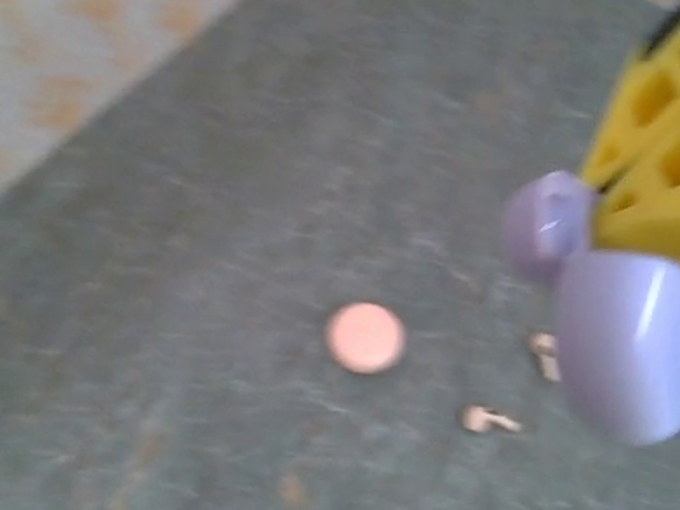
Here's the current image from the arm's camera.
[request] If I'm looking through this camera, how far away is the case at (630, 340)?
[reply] Approximately 0.114 m.
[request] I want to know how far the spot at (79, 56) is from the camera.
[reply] Its depth is about 0.555 m.
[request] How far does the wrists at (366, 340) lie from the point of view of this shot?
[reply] Estimated at 0.459 m.
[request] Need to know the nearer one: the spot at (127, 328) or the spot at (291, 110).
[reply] Should be the spot at (127, 328).
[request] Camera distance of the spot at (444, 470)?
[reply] That's 0.431 m.
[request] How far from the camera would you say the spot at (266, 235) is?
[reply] Roughly 0.528 m.
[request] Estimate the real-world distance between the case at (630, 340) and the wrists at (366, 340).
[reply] Best guess: 0.349 m.
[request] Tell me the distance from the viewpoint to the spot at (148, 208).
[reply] It's 0.544 m away.
